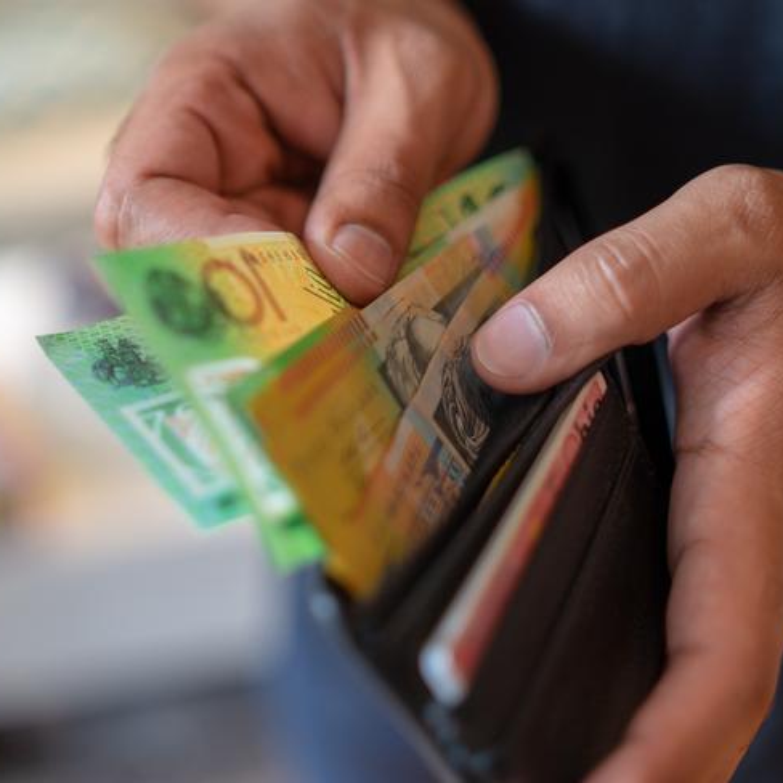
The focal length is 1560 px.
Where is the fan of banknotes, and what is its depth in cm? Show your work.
Pixel: (313, 377)
Edges: (116, 430), (530, 271)
Apparent size = √((530 - 116)² + (430 - 271)²) = 443 px
Physical size ≈ 9.2 cm
Distance from the camera = focal length × physical size / apparent size = 1560 × 9.2 / 443 = 32.4 cm
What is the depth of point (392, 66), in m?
0.433
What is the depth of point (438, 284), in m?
0.361
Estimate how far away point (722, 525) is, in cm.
33.4
